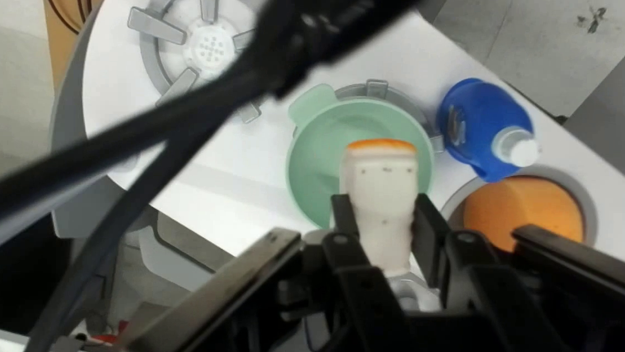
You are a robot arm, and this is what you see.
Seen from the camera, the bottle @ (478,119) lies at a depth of 307 millimeters.
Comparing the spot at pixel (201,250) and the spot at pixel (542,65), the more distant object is the spot at pixel (201,250).
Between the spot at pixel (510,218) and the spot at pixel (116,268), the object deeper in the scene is the spot at pixel (116,268).
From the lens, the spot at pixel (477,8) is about 1146 millimeters away.
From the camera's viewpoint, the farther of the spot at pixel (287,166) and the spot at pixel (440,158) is the spot at pixel (440,158).
